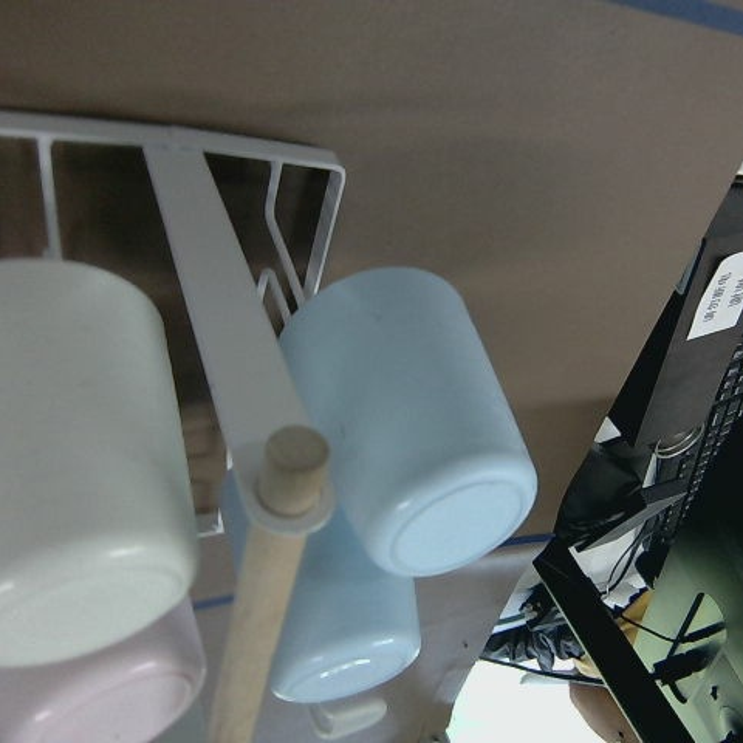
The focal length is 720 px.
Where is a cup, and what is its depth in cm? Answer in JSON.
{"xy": [85, 537], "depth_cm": 15.7}
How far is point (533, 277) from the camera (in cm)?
39.4
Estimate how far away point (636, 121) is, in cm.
35.1
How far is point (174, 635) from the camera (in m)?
0.214
